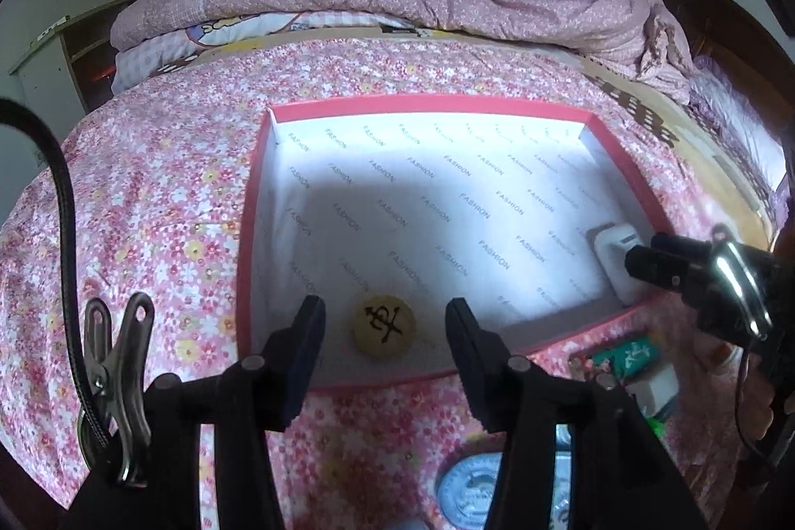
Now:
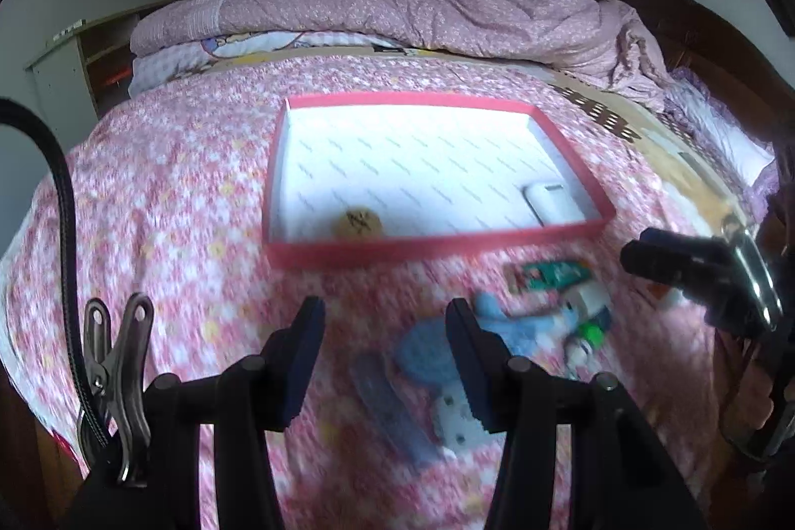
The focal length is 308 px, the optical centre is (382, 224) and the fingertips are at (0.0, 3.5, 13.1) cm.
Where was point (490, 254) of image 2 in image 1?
[556, 343]
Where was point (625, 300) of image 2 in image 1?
[683, 370]
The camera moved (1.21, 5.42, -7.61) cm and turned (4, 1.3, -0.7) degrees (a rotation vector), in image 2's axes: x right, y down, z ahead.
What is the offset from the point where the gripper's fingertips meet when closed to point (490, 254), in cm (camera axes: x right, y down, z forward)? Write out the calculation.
In image 1: (556, 343)
Lens distortion: too large to triangulate
Estimated depth ≈ 21.5 cm
Right of the camera ≈ 7.9 cm
Down from the camera ≈ 2.2 cm
From the fingertips = (right, down, depth) - fingertips = (7.9, 2.2, 21.5) - (0.0, 3.5, 13.1) = (7.9, -1.3, 8.4) cm
If I closed now, would that point be between the fingertips? no
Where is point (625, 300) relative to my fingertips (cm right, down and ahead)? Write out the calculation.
In image 1: (683, 370)
Lens distortion: too large to triangulate
Estimated depth ≈ 19.7 cm
Right of the camera ≈ 20.9 cm
Down from the camera ≈ 6.5 cm
From the fingertips = (right, down, depth) - fingertips = (20.9, 6.5, 19.7) - (0.0, 3.5, 13.1) = (20.9, 3.0, 6.6) cm
If I closed now, would that point be between the fingertips? no
